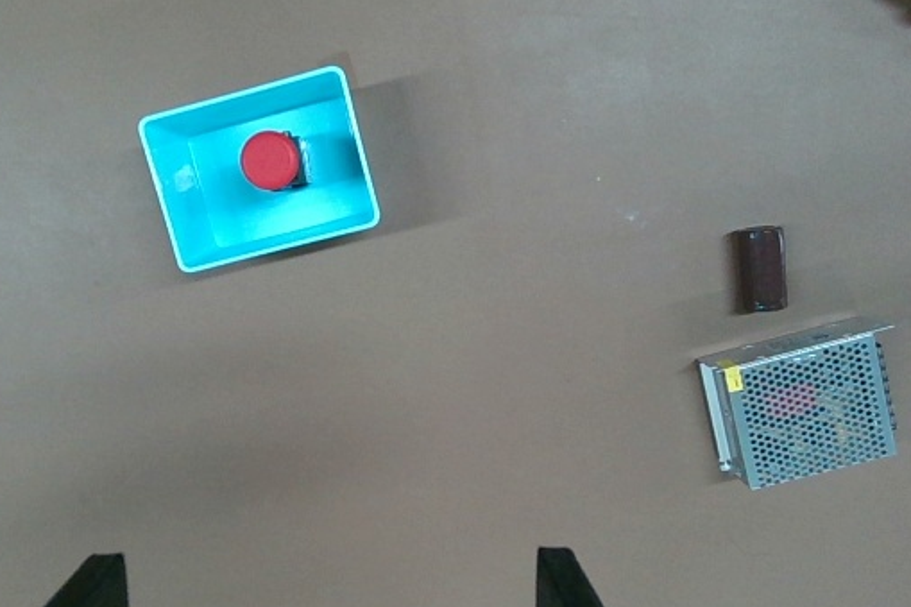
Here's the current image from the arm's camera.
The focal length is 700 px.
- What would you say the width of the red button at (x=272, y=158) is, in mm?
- 39 mm
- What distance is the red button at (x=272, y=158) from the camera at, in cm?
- 45.4 cm
